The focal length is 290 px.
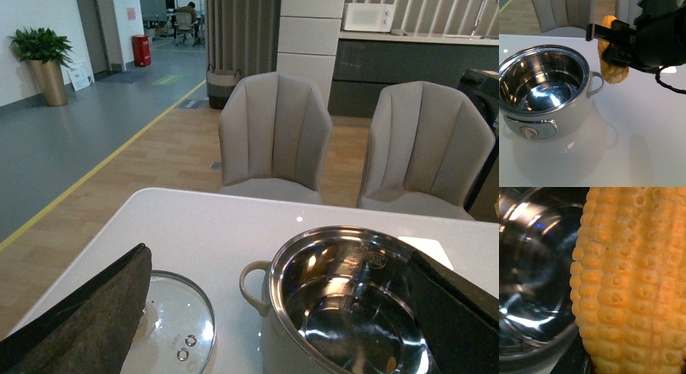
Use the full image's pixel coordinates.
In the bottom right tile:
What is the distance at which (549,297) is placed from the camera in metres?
0.361

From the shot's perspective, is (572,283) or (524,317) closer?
(572,283)

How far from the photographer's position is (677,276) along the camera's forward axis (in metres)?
0.074

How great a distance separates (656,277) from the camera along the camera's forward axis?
0.073m

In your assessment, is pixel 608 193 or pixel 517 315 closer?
pixel 608 193

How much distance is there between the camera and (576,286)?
8.2 centimetres

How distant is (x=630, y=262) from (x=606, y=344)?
0.022 meters

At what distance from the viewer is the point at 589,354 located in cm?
7.6

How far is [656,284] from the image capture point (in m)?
0.073

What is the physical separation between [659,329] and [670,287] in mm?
11

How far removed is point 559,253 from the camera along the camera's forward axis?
1.193 ft

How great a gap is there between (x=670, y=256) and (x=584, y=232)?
0.084 ft

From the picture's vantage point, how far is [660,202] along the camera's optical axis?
7.5 centimetres

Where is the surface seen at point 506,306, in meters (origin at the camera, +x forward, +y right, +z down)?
(0.356, -0.102, 0.031)

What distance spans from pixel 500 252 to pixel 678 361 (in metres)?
0.324

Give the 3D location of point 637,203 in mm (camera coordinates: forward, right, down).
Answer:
(76, 12, -21)

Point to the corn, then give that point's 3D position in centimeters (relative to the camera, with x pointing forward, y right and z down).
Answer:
(656, 243), at (7.4, 1.7, -1.0)
